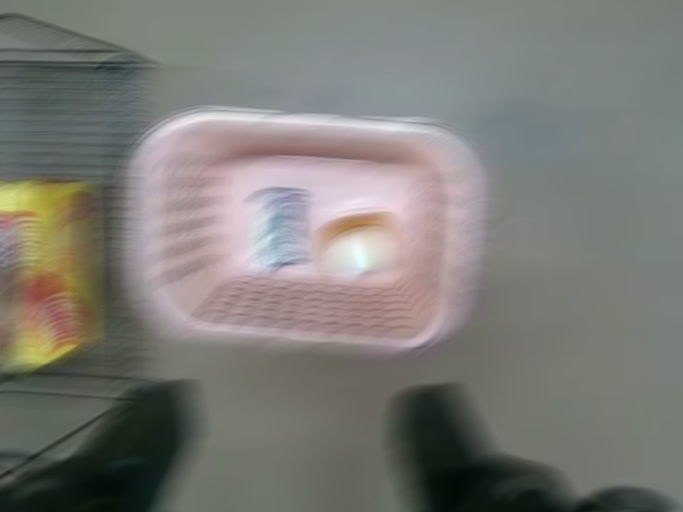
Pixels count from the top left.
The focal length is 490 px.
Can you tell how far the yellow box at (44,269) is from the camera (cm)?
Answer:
52.3 cm
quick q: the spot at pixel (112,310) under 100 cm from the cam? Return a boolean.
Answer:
true
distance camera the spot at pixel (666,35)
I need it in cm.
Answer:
54.1 cm
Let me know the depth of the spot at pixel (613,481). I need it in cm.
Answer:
62.4 cm
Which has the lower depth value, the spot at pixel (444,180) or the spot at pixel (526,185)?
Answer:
the spot at pixel (444,180)
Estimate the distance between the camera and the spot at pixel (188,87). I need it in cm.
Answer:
56.5 cm
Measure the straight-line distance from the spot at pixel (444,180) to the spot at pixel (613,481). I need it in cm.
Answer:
46.6 cm
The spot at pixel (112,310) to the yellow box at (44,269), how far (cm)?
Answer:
10.6 cm
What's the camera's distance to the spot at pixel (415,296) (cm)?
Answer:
52.0 cm
